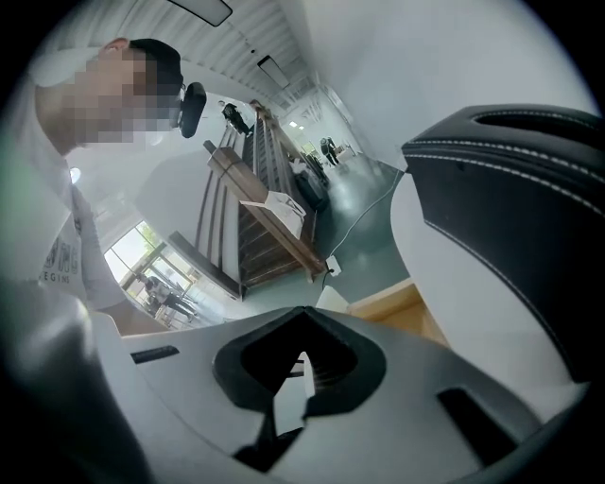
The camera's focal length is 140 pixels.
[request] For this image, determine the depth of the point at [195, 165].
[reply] 7.1 ft
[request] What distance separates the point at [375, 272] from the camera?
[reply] 3.2 ft
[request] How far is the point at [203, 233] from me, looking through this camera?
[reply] 6.1 ft
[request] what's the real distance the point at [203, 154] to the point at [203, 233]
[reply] 6.3 ft
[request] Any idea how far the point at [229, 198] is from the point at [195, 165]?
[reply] 3.1 ft
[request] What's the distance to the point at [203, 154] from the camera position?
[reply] 7.9 ft
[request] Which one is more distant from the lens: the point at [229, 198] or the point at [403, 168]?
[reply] the point at [229, 198]
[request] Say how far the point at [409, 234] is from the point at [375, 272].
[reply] 3.1 ft
